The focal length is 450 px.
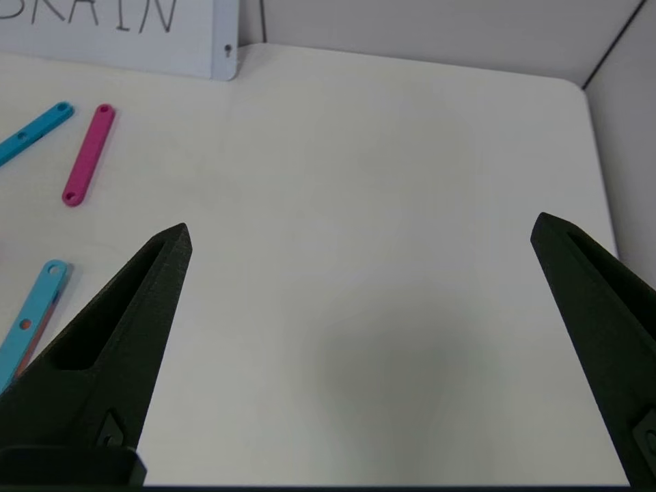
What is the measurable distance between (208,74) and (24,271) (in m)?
0.282

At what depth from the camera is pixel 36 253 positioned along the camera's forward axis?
403mm

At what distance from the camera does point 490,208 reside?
0.444 m

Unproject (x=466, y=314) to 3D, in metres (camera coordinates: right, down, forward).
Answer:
(0.121, 0.060, 0.389)

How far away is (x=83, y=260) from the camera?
0.401 meters

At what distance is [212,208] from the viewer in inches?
17.04

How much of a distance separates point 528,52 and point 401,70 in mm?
146

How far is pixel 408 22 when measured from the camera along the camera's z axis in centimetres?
50.2

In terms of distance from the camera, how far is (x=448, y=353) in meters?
0.371

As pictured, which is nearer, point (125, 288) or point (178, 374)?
point (125, 288)

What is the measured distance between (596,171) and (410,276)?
244 millimetres

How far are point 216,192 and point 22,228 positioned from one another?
182 millimetres

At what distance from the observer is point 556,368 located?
368mm

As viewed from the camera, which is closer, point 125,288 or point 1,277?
point 125,288

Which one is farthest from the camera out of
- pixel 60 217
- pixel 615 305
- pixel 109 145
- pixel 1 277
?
pixel 109 145

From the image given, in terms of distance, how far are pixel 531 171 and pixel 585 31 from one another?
16.8cm

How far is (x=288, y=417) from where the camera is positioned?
1.123 ft

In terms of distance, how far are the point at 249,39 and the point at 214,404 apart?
1.395 ft

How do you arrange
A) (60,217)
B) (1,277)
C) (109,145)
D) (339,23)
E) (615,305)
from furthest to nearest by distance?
1. (339,23)
2. (109,145)
3. (60,217)
4. (1,277)
5. (615,305)

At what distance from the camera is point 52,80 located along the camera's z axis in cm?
50.5

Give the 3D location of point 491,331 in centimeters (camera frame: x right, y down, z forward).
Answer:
(14.1, 7.3, 38.2)

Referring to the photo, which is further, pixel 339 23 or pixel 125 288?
pixel 339 23

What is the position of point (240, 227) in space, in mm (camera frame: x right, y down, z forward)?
(-83, -18, 424)
